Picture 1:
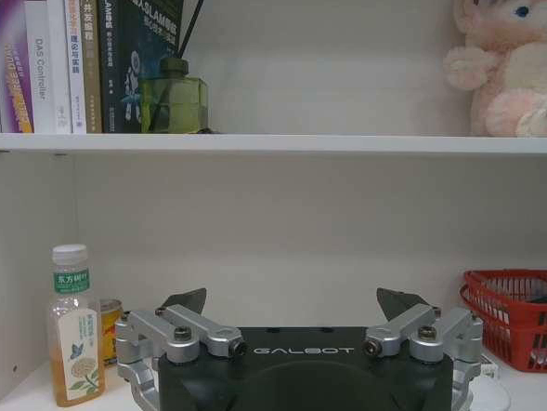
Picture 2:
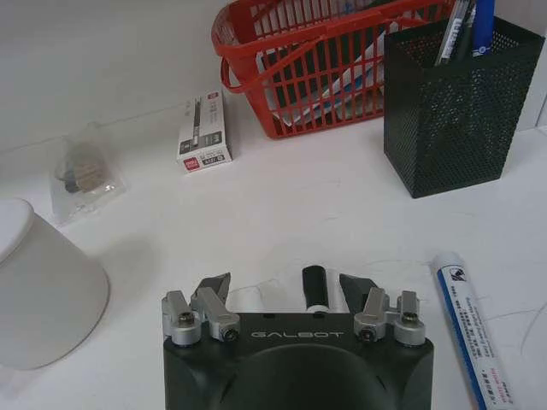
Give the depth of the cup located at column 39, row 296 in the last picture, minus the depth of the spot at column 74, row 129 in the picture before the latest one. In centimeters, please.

-25.3 centimetres

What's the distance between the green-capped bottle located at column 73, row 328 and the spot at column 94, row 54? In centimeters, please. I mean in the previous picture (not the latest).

~34.7 centimetres

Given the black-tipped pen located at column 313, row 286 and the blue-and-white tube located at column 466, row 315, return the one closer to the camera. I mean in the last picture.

the blue-and-white tube

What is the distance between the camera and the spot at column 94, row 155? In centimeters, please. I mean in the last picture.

~43.8 centimetres

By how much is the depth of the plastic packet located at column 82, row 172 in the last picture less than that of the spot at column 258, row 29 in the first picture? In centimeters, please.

23.4 centimetres

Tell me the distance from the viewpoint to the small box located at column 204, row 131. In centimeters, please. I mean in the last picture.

~38.9 centimetres

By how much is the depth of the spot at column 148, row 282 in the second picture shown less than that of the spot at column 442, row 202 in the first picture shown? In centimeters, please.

40.3 centimetres

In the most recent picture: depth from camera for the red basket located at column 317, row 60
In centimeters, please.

~30.4 centimetres

